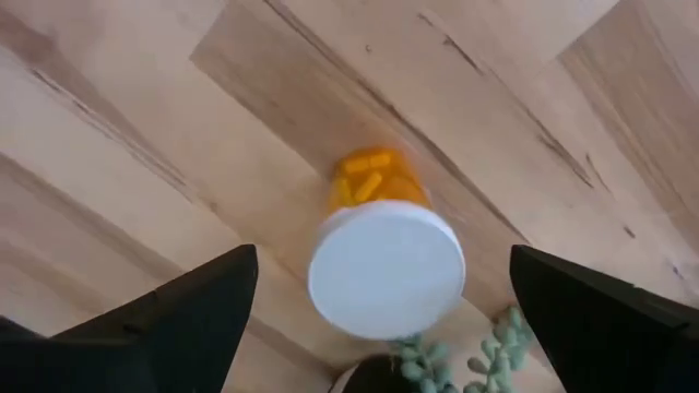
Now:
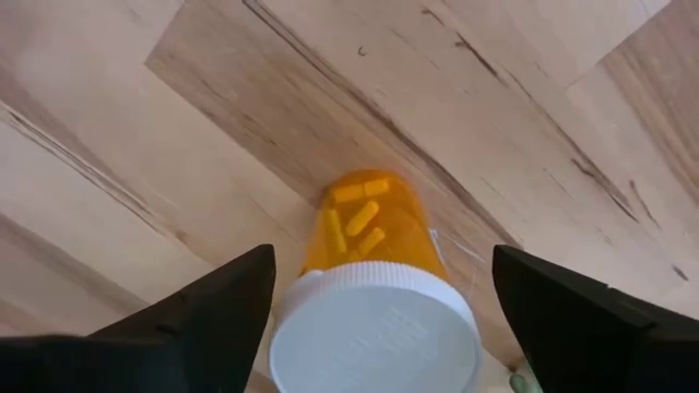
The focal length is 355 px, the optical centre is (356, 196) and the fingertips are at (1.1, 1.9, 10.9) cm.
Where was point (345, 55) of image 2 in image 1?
[354, 51]
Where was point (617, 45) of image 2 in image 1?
[571, 42]
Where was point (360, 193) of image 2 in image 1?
[367, 166]
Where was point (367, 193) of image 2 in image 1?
[372, 166]
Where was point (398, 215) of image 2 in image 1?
[398, 183]
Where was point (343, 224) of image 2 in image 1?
[353, 191]
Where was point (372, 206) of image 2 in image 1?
[377, 176]
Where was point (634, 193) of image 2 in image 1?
[589, 165]
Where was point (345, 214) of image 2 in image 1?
[354, 183]
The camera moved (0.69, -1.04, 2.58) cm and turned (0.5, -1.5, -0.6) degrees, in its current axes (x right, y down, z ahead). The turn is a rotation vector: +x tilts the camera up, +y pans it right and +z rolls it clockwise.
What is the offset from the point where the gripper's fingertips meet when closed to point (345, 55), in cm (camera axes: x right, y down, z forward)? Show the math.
Match in image 1: (354, 51)
Lens distortion: small
Corrected for the turn = (354, 51) rotated by (-0.5, 1.5, 0.6) degrees = (365, 55)
Parallax in x = 365 - 345 = 20 px
Pixels from centre = 365 - 356 = 9 px
Depth = (focal length * move right - pixels from centre * move ahead) / parallax = (355 * 0.69 - 9 * 2.58) / 20 = (244.95 - 23.22) / 20 = 221.73 / 20 = 11.1 cm
Right of the camera = (x - centre x) * depth / focal length = (345 - 356) * 11.1 / 355 = -0.3 cm
Down from the camera = (y - centre y) * depth / focal length = (55 - 196) * 11.1 / 355 = -4.4 cm
Offset = (right, down, depth) - fingertips = (-0.3, -4.4, 11.1) - (1.1, 1.9, 10.9) = (-1.4, -6.3, 0.2) cm
Between the fingers? no
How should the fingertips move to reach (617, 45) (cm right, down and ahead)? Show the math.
Match in image 1: (571, 42)
Lens distortion: small
Corrected for the turn = (571, 42) rotated by (-0.5, 1.5, 0.6) degrees = (585, 46)
Parallax in x = 585 - 617 = -32 px
Pixels from centre = 585 - 356 = 229 px
Depth = (focal length * move right - pixels from centre * move ahead) / parallax = (355 * 0.69 - 229 * 2.58) / (-32) = (244.95 - 590.82) / (-32) = -345.87 / (-32) = 10.8 cm
Right of the camera: about 8.1 cm
Down from the camera: about -4.7 cm
Offset = (right, down, depth) - fingertips = (8.1, -4.7, 10.8) - (1.1, 1.9, 10.9) = (7.0, -6.6, -0.1) cm
Between the fingers? no
